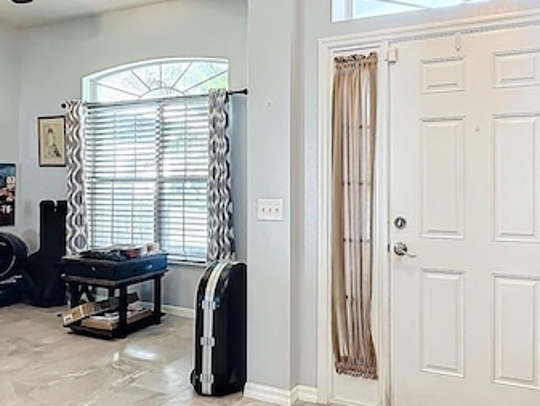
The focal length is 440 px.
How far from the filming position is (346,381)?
2601mm

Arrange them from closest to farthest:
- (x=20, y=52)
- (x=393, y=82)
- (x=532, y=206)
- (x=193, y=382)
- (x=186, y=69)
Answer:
1. (x=532, y=206)
2. (x=393, y=82)
3. (x=193, y=382)
4. (x=186, y=69)
5. (x=20, y=52)

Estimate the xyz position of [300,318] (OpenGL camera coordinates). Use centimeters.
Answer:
(21, -71, -273)

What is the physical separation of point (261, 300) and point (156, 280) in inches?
80.5

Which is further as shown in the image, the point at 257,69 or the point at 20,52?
the point at 20,52

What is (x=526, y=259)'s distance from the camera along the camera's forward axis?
6.69 feet

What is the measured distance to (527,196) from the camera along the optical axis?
6.63 ft

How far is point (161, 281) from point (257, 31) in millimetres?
2902

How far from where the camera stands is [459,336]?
7.37 feet

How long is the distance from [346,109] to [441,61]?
1.96 feet

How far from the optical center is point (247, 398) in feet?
9.24

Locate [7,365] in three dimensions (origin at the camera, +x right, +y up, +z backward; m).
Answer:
(-1.85, -1.17, -3.64)

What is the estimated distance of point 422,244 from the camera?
7.64 ft

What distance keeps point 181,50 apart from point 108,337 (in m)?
2.81

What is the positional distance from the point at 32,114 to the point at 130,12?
183 cm

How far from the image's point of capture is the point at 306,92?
2.67 m

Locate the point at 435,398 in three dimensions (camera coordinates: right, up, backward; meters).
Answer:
(0.92, -1.08, -2.33)

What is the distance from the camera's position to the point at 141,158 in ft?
16.3

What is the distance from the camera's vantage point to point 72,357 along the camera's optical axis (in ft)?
12.3

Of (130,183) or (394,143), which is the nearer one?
(394,143)

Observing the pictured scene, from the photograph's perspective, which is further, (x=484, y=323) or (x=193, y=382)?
(x=193, y=382)

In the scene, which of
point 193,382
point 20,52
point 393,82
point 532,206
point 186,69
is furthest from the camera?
point 20,52

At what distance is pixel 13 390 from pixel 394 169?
9.13ft
